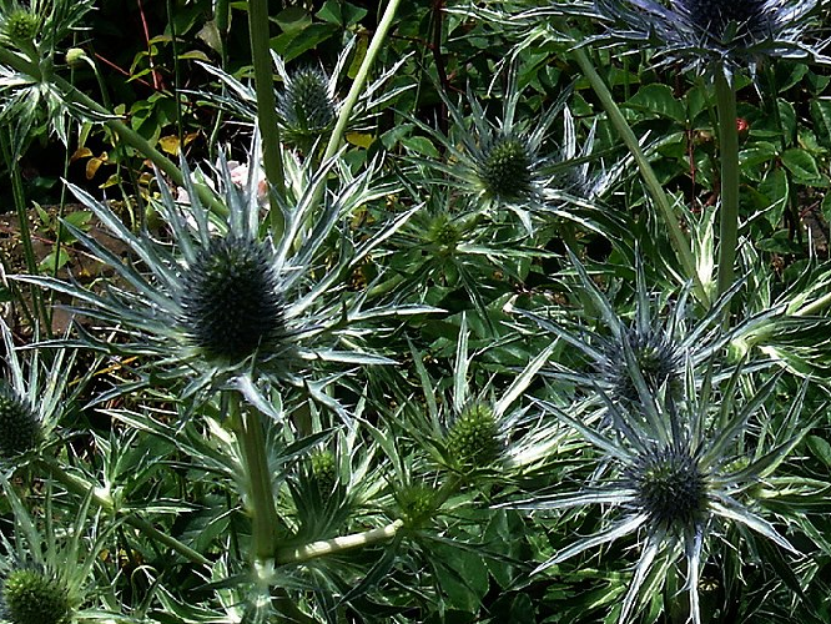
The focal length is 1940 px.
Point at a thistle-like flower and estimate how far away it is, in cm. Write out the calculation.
Location: (235, 282)
Endpoints: (16, 278), (429, 308)
Size in pixels = sqrt((429 - 16)^2 + (308 - 278)^2) = 414 px
Real size ≈ 9.7 cm
Depth = focal length * real size / size in pixels = 1940 * 9.7 / 414 = 45.5 cm
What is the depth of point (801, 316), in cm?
54.2
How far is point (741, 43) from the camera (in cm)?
49.3
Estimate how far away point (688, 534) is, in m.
0.468
